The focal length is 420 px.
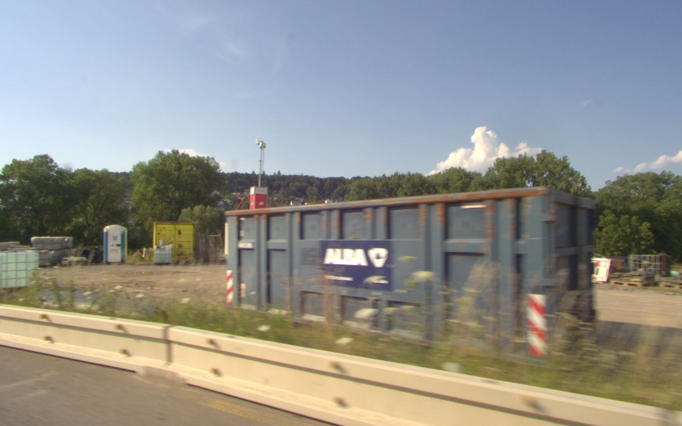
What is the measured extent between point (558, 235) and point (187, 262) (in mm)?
25380

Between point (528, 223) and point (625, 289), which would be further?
point (625, 289)

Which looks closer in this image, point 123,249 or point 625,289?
point 625,289

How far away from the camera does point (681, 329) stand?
847cm

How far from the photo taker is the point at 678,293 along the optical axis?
15170mm

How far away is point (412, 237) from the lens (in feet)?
20.8

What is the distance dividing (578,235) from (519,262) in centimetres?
126

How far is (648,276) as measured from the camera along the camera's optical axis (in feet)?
55.5

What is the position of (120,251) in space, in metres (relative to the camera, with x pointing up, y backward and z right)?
(-2.25, -25.54, -13.51)

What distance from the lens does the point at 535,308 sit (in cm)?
510

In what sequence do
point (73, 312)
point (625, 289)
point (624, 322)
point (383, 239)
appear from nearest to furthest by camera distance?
1. point (73, 312)
2. point (383, 239)
3. point (624, 322)
4. point (625, 289)

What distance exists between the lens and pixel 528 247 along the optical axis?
17.1 feet

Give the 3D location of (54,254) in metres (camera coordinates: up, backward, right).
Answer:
(-2.36, -24.68, -17.03)

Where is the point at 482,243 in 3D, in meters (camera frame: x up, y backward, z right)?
(-0.39, -5.60, 1.85)

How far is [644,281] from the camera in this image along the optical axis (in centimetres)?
1674

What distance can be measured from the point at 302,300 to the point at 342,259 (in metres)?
1.07

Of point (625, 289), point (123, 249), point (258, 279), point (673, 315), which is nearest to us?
point (258, 279)

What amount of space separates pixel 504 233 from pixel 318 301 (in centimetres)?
344

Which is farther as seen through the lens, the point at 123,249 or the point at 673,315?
the point at 123,249

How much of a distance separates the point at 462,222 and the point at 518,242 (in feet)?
2.50

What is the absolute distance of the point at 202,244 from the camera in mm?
27675

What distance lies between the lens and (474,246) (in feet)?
18.6

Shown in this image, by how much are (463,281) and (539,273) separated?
262cm
